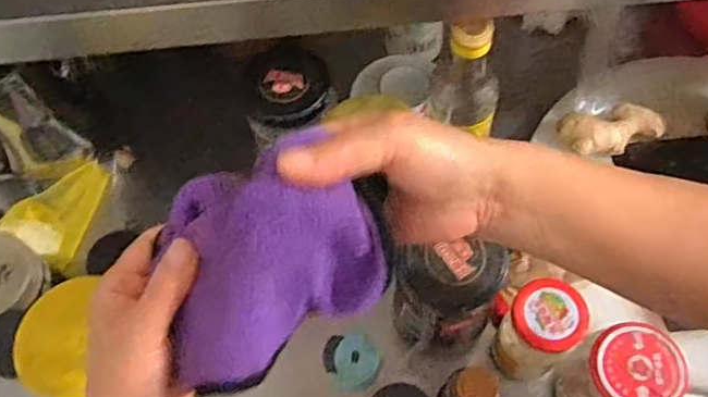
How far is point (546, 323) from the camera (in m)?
0.494
